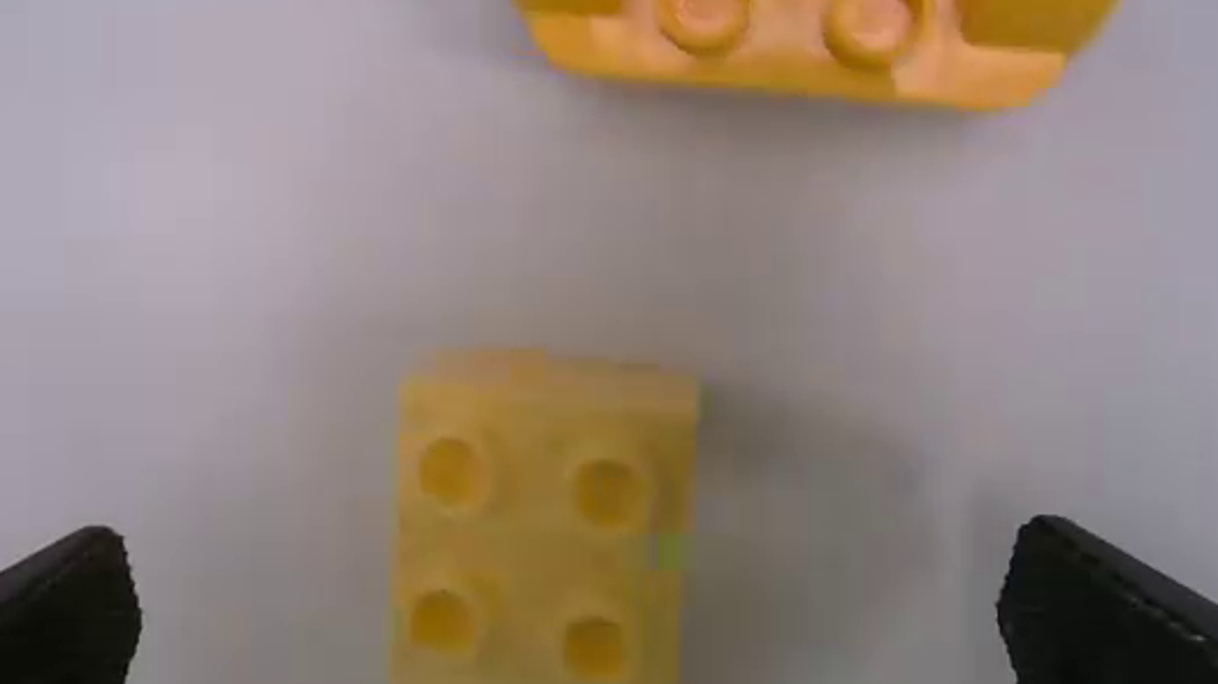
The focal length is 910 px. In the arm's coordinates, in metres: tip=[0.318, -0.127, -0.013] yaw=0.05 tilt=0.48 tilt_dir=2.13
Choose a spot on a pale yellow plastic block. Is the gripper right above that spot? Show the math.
Pale yellow plastic block: pixel (544, 469)
Where the gripper would land: (572, 573)
Offset right in the picture ≈ -0.003 m
Offset up in the picture ≈ 0.011 m
Picture right, in the arm's axes = (cos(yaw), sin(yaw)) = (cos(0.05), sin(0.05)) = (0.999, 0.050)
Picture up, in the arm's axes = (-sin(yaw), cos(yaw)) = (-0.050, 0.999)
Move = offset right * picture right + offset up * picture up = -0.003 * (0.999, 0.050) + 0.011 * (-0.050, 0.999) = (-0.004, 0.011) m
Goal = tip + move = (0.318, -0.127) + (-0.004, 0.011) = (0.314, -0.116) m
Distance to move = sqrt((-0.004)^2 + 0.011^2) = 0.012 m
Lined up (within 0.02 m)? 0.012 < 0.02, so yes
